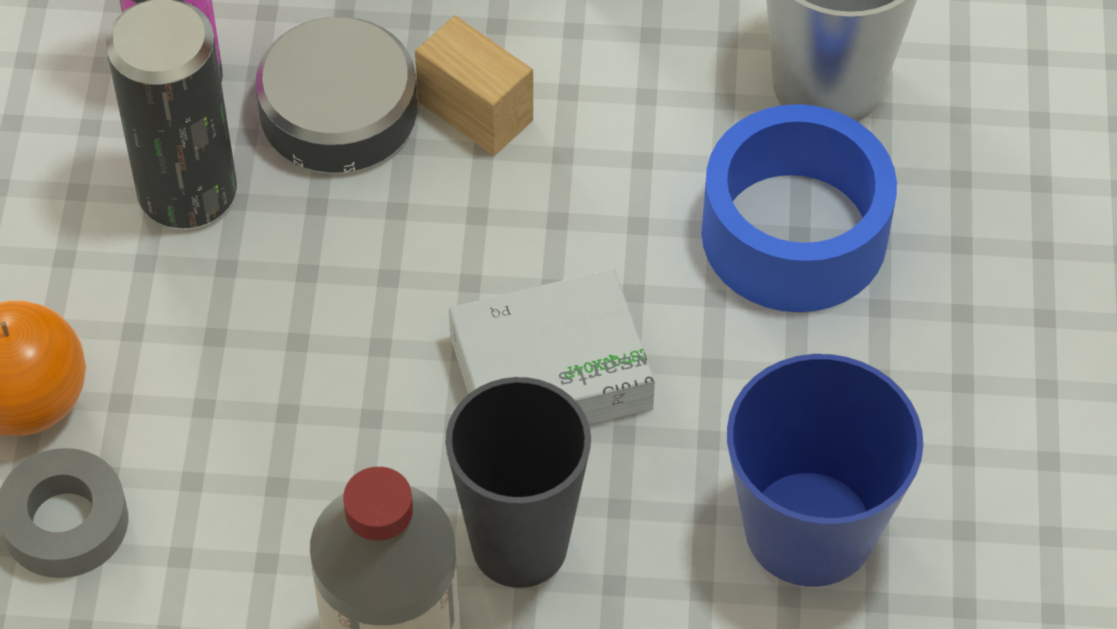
Along the camera's viewing axis, the can near [337, 94] is 1.50m out.
Seen from the camera, the surface at [856, 470] lies at a depth of 1.40m.
Of the two, the surface at [397, 476] and the surface at [656, 261], the one nearest the camera is the surface at [397, 476].
Judging by eye, the block near [475, 85] is 1.49m from the camera.
Measured from the camera, the surface at [512, 611] is 1.37m away.
